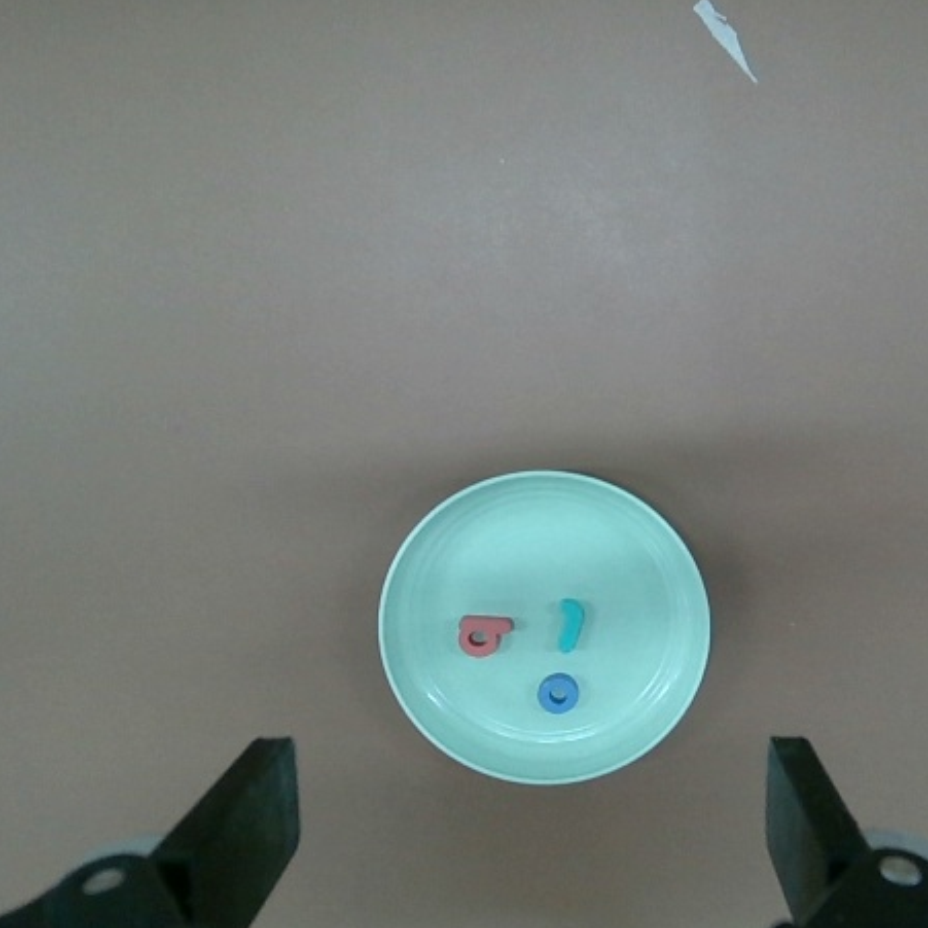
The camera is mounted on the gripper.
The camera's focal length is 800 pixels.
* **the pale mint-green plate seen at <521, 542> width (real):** 19.6 cm
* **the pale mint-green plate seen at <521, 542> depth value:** 48.7 cm
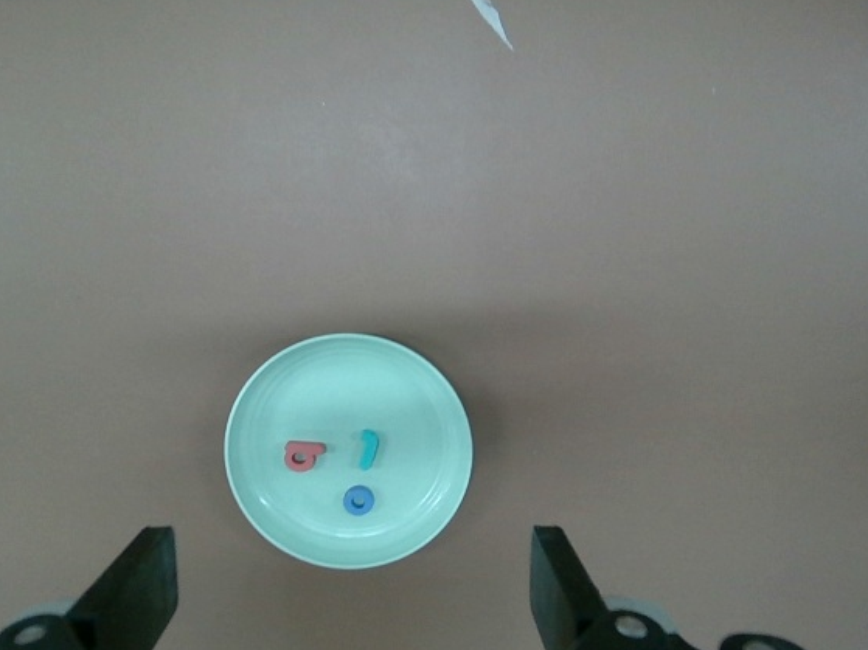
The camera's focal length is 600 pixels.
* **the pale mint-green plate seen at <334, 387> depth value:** 49.2 cm
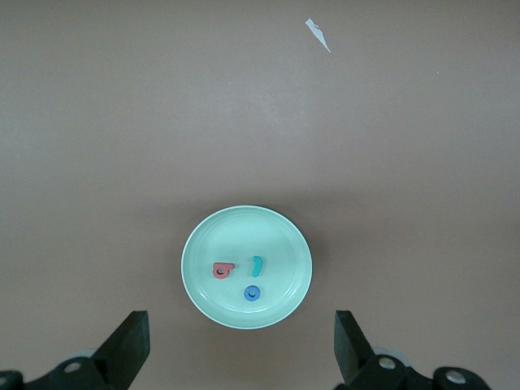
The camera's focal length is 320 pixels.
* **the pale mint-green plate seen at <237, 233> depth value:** 48.7 cm
